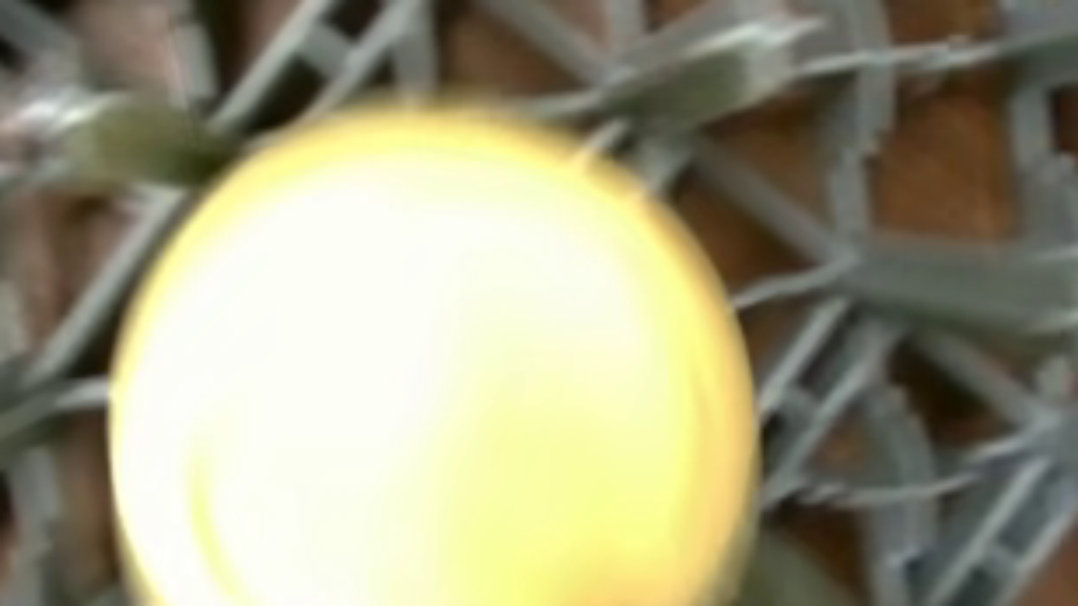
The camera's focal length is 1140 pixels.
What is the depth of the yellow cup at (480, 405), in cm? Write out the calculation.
Real size ≈ 5.8 cm
Edge pixels: (135, 579), (720, 286)
Size in pixels = sqrt((720 - 135)^2 + (579 - 286)^2) = 654 px
Depth = focal length * real size / size in pixels = 1140 * 5.8 / 654 = 10.1 cm
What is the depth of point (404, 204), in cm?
9.8
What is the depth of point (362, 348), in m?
0.10
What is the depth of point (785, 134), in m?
0.21
